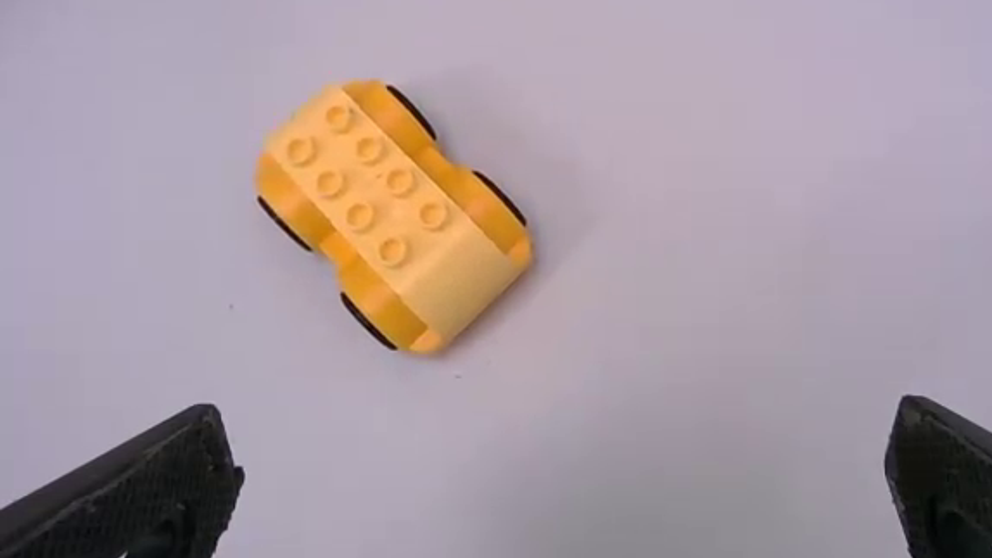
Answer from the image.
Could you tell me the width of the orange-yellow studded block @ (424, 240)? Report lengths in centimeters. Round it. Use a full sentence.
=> A gripper closing on the orange-yellow studded block @ (424, 240) needs an opening of about 5 centimeters.
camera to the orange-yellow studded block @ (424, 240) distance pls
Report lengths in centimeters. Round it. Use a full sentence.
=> The orange-yellow studded block @ (424, 240) lies at roughly 20 centimeters from the camera.
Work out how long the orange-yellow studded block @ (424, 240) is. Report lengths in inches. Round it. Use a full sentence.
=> End to end, the orange-yellow studded block @ (424, 240) spans about 3 inches.
